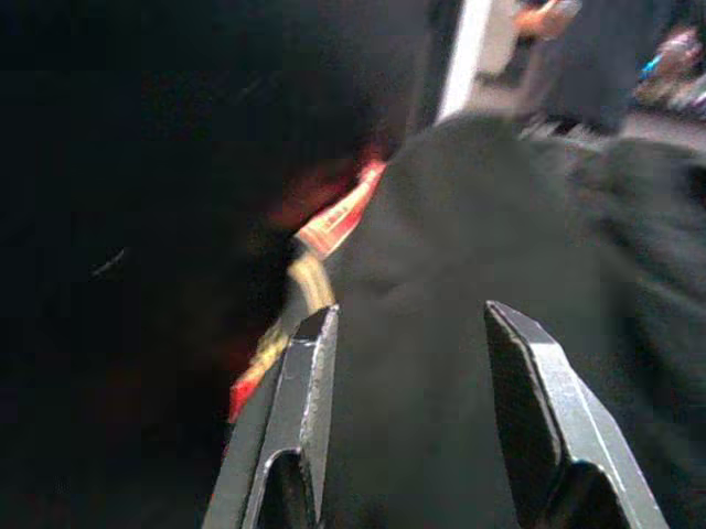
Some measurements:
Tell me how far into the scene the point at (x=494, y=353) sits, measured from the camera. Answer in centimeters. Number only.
10.3
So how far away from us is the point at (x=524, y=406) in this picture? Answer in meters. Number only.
0.081
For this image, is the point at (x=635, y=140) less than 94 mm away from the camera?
No
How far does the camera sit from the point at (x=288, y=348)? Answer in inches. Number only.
3.4
